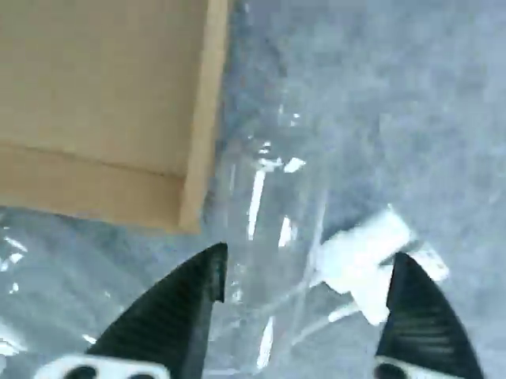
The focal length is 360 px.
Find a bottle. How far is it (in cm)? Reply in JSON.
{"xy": [269, 187], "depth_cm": 15.6}
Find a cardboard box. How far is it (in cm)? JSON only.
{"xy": [111, 82], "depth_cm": 14.0}
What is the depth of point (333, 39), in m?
0.132
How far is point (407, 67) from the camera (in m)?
0.135
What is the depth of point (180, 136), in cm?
14.7
